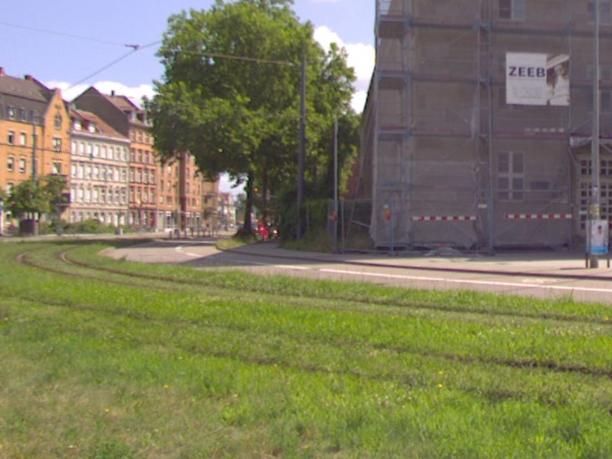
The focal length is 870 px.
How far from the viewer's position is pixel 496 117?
32.7m

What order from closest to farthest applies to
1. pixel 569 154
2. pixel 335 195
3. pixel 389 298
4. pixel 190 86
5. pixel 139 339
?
pixel 139 339 → pixel 389 298 → pixel 569 154 → pixel 335 195 → pixel 190 86

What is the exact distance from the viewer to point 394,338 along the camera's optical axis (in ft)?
32.5

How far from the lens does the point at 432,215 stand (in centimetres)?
3280

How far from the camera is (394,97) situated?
31330mm

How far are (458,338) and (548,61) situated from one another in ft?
78.4

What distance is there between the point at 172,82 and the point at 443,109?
29155 millimetres

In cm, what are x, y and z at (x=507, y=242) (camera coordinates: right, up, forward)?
(771, -52, 3273)

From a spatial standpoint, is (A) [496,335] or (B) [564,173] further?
(B) [564,173]

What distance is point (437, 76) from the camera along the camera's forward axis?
103ft

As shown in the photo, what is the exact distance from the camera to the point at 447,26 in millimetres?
31322

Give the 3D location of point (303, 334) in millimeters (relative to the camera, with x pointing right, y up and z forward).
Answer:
(4, -1251, 10939)

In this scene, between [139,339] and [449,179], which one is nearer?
[139,339]

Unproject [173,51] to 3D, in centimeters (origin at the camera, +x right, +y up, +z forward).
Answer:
(-825, 1121, 5878)

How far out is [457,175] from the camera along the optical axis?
3117 cm

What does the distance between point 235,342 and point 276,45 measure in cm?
4826

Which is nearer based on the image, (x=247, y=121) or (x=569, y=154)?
(x=569, y=154)

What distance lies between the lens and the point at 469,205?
32.8 metres

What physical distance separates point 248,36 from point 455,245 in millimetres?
29556

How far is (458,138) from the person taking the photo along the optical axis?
31474mm

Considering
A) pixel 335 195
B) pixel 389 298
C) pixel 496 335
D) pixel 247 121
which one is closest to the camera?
pixel 496 335

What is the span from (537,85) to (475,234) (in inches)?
238

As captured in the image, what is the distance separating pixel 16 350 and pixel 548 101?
978 inches
